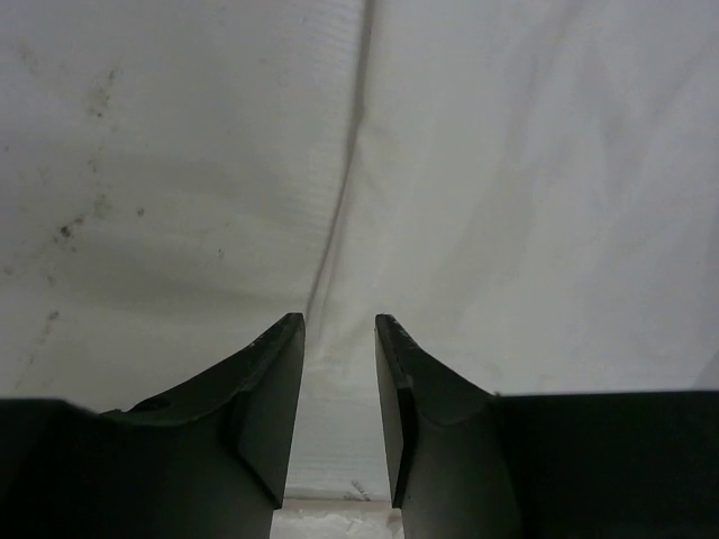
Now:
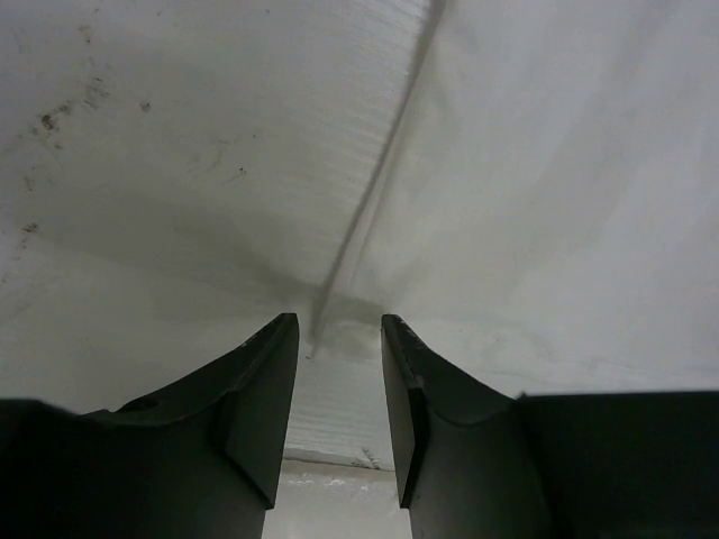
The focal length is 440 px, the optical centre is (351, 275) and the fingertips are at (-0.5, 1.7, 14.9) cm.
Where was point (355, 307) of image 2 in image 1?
[325, 352]
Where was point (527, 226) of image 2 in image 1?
[461, 269]
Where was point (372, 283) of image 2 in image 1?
[337, 330]
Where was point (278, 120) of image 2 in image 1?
[244, 210]
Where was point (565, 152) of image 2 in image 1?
[482, 208]
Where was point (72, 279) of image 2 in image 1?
[88, 354]
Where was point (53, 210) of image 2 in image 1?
[71, 300]
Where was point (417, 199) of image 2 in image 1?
[363, 259]
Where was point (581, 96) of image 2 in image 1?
[486, 165]
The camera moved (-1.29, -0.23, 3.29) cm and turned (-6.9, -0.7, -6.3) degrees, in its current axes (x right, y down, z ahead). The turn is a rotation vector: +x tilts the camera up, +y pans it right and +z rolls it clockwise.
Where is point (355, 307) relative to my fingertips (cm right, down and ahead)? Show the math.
Same point in image 1: (325, 352)
Lens distortion: small
With the camera's turn undone = (325, 352) rotated by (6.9, 0.7, 6.3) degrees = (325, 295)
Disparity in x = 325 − 355 = -30 px
Pixels from centre = 325 − 351 = -26 px
Depth = (focal length × move right − pixels from centre × move ahead) / disparity = (440 × (-1.29) − (-26) × 3.29) / (-30) = (-567.6 − (-85.54)) / (-30) = -482.06 / (-30) = 16.1 cm
Right of the camera = (x − centre x) × depth / focal length = (355 − 351) × 16.1 / 440 = 0.1 cm
Down from the camera = (y − centre y) × depth / focal length = (307 − 275) × 16.1 / 440 = 1.2 cm
Offset = (right, down, depth) − fingertips = (0.1, 1.2, 16.1) − (-0.5, 1.7, 14.9) = (0.6, -0.5, 1.2) cm
Between the fingers? maybe
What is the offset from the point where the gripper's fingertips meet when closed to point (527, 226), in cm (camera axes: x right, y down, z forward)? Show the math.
Same point in image 1: (461, 269)
Lens distortion: small
With the camera's turn undone = (461, 269) rotated by (6.9, 0.7, 6.3) degrees = (470, 228)
Disparity in x = 470 − 527 = -57 px
Pixels from centre = 470 − 351 = 119 px
Depth = (focal length × move right − pixels from centre × move ahead) / disparity = (440 × (-1.29) − 119 × 3.29) / (-57) = (-567.6 − 391.51) / (-57) = -959.11 / (-57) = 16.8 cm
Right of the camera = (x − centre x) × depth / focal length = (527 − 351) × 16.8 / 440 = 6.7 cm
Down from the camera = (y − centre y) × depth / focal length = (226 − 275) × 16.8 / 440 = -1.9 cm
Offset = (right, down, depth) − fingertips = (6.7, -1.9, 16.8) − (-0.5, 1.7, 14.9) = (7.2, -3.6, 1.9) cm
Between the fingers? no
